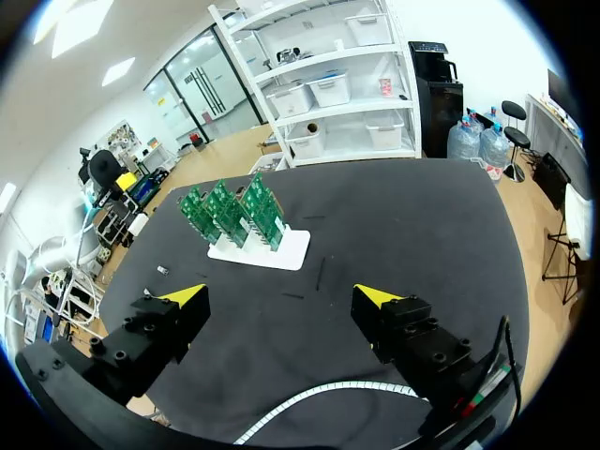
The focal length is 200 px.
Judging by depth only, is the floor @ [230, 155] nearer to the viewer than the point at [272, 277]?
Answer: No.
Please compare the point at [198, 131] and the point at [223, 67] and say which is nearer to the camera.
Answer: The point at [223, 67].
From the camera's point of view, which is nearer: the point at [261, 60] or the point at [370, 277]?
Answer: The point at [370, 277].
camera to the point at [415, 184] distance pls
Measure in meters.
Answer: 0.3 m.
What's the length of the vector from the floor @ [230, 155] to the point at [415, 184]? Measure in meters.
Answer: 2.9 m.
